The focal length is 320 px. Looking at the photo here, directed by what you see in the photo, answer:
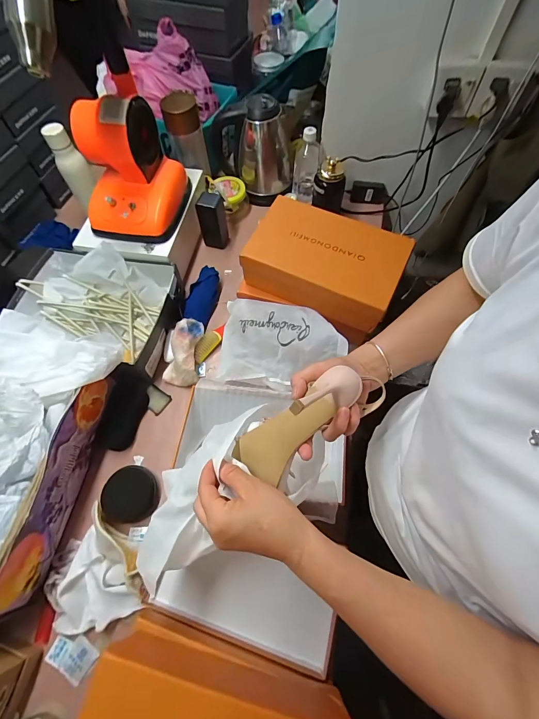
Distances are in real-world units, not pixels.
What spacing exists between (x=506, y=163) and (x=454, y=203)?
5.16 inches

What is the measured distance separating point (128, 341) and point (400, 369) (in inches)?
22.65

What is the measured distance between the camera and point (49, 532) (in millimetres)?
521

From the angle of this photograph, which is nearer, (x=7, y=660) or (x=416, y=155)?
(x=7, y=660)

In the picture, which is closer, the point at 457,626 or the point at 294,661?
the point at 457,626

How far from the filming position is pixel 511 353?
0.766 feet

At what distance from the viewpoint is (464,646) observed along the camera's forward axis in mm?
251

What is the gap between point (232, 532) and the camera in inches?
11.44

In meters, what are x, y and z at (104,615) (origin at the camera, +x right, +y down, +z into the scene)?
(-0.257, 0.397, 0.495)

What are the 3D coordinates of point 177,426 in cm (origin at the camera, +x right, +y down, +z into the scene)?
(-18.5, 13.5, 64.4)

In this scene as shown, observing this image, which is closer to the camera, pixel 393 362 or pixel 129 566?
pixel 393 362

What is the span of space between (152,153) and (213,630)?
0.91 meters

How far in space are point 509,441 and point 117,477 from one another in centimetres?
58.7

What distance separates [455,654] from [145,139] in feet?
2.98

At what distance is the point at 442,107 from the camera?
2.161 ft

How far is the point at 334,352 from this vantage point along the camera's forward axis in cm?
55.6

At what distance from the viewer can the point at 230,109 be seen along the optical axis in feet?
2.43

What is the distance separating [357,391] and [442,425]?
9.9 cm

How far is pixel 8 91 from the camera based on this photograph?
69.6cm

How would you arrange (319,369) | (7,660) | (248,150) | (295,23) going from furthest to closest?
(295,23)
(248,150)
(7,660)
(319,369)

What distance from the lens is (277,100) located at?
2.515 ft

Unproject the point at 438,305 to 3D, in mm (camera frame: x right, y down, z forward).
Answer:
(216, -69, 407)

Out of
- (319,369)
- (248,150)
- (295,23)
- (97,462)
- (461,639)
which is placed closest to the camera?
(461,639)
